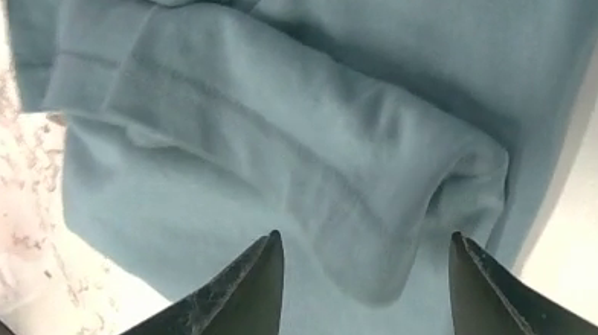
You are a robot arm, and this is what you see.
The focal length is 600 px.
- How far apart sideways are the gripper tips and the blue-grey cloth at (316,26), and in what direction?
- Left: 0.6 inches
- Determine the axial distance between the fingertips and the blue-grey cloth.
- 3.4 inches
